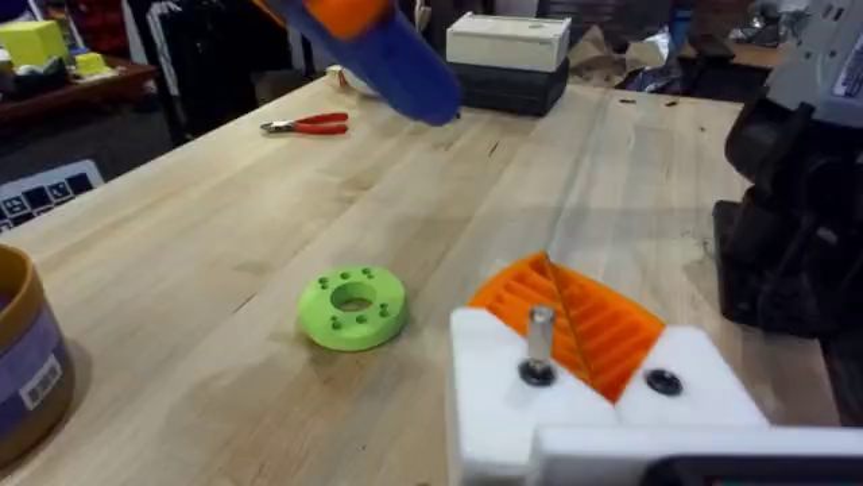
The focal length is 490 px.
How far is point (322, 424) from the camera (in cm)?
33.1
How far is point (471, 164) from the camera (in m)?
0.653
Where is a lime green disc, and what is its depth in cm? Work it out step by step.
Pixel: (352, 305)
Edge pixels: (298, 308), (406, 308)
Apparent size = 406 − 298 = 108 px
True size ≈ 8.8 cm
Depth = focal length × true size ÷ apparent size = 490 × 8.8 ÷ 108 = 39.9 cm
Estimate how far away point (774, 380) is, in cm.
35.7
